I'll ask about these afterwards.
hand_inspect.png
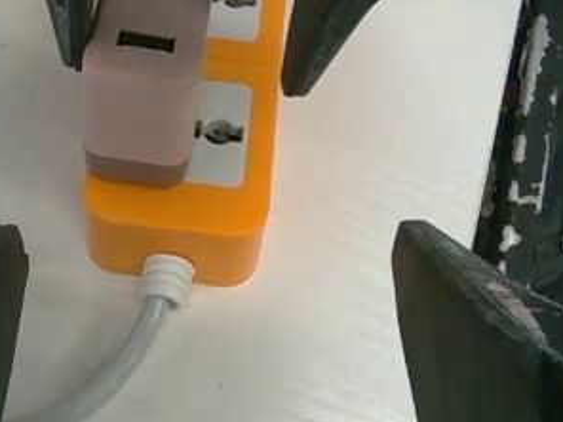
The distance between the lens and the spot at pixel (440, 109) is 0.27 m.
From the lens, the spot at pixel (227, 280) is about 0.23 m away.
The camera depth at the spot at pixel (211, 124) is 0.22 m.
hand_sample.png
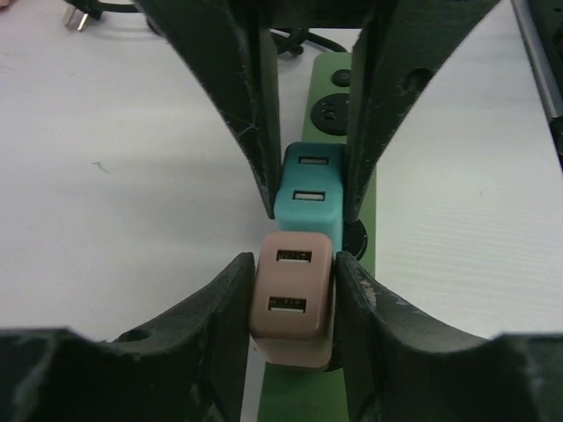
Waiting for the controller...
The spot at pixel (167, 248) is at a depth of 0.23 m.
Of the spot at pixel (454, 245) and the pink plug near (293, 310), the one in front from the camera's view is the pink plug near (293, 310).
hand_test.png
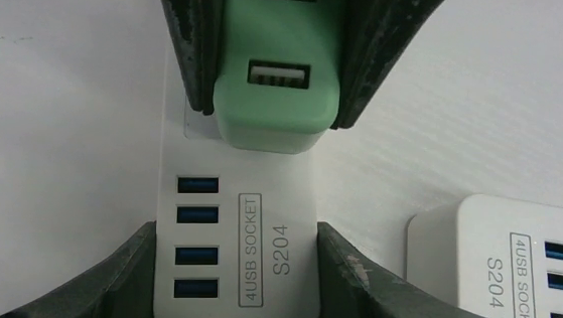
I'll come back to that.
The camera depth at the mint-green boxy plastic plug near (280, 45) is 0.09 m.
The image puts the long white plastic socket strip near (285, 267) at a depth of 0.13 m.
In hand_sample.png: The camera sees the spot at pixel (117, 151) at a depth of 0.28 m.
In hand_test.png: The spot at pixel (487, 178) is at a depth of 0.18 m.
